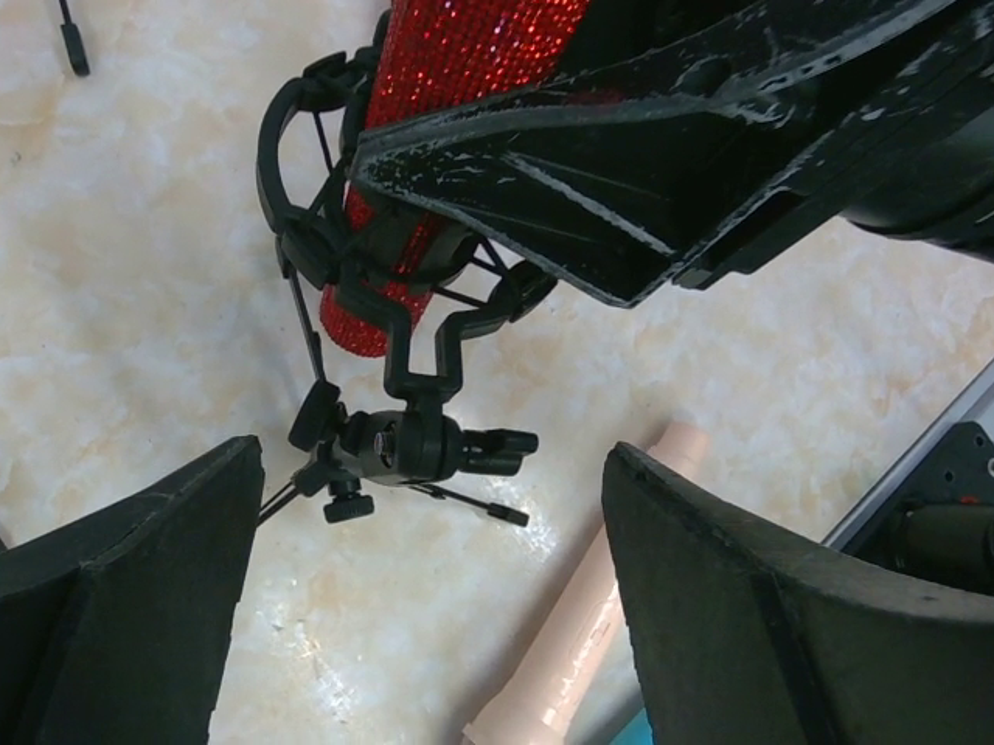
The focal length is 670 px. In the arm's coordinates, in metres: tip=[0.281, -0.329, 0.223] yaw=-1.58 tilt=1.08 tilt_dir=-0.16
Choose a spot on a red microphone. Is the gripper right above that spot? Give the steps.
Red microphone: at (466, 47)
Going straight down, the gripper lands at: (412, 462)
Error right in the picture ~ 0.000 m
Error up in the picture ~ 0.082 m
Picture right, in the arm's axes = (cos(yaw), sin(yaw)) = (cos(-1.58), sin(-1.58)) = (-0.009, -1.000)
Picture up, in the arm's axes = (-sin(yaw), cos(yaw)) = (1.000, -0.009)
Move = error right * picture right + error up * picture up = 0.000 * (-0.009, -1.000) + 0.082 * (1.000, -0.009) = (0.082, -0.001) m
Goal = tip + move = (0.281, -0.329) + (0.082, -0.001) = (0.363, -0.330) m
Distance to move = sqrt(0.082**2 + (-0.001)**2) = 0.082 m
Lined up (within 0.02 m)? 0.082 >= 0.02, so no
